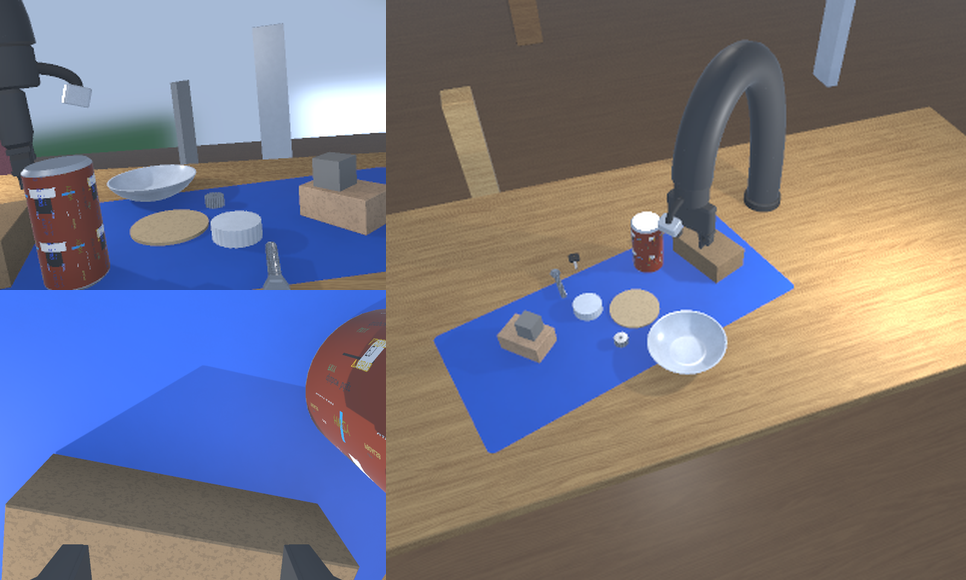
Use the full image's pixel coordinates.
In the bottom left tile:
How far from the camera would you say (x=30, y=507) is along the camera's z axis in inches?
5.25

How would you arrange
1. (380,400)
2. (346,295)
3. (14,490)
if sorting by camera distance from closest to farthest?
(380,400) < (346,295) < (14,490)

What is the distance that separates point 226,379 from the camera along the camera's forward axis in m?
0.169

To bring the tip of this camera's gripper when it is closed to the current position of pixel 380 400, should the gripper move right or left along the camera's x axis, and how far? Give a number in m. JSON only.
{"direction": "right", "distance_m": 0.055}

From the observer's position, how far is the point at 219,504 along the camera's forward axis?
166 millimetres

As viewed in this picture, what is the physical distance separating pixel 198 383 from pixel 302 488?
7.8cm

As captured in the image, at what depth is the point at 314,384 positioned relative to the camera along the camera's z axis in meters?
0.153

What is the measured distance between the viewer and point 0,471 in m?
0.183

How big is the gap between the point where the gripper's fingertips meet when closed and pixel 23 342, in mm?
127

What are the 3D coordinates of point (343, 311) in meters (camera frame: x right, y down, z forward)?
(0.067, -0.055, 0.159)

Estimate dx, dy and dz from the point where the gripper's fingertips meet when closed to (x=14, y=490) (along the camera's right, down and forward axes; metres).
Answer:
(-0.091, -0.006, 0.092)

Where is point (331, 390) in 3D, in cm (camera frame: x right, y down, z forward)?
(5.3, -1.7, 13.6)

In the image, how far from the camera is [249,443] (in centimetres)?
17.9

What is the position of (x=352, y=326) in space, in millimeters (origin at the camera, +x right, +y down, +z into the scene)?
(65, -44, 146)

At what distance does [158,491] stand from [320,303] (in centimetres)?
11.1

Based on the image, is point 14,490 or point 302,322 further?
point 14,490

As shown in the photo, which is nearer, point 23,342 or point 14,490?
point 23,342

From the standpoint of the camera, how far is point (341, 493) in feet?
0.621

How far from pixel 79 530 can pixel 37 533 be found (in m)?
0.016

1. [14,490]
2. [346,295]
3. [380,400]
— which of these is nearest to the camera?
[380,400]

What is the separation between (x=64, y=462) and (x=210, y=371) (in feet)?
0.270

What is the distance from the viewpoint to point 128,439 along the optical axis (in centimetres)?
17.8

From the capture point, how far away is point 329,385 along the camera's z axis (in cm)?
13.8

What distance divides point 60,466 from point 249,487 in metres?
0.095

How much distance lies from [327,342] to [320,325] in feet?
0.038

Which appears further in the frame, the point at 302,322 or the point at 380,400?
the point at 302,322
